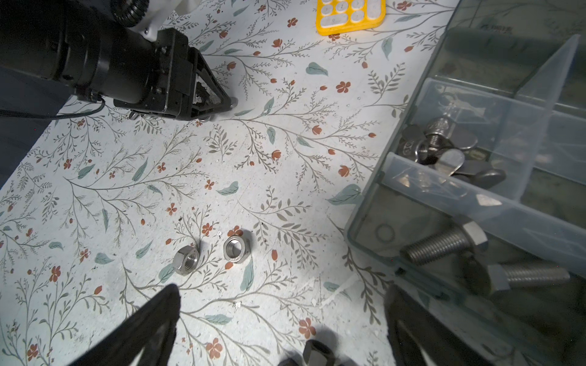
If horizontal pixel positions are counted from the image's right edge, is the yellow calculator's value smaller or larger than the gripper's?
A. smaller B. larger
A. smaller
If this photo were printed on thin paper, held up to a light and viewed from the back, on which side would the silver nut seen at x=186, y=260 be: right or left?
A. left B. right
B. right
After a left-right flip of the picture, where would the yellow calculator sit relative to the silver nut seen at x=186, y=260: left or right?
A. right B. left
B. left
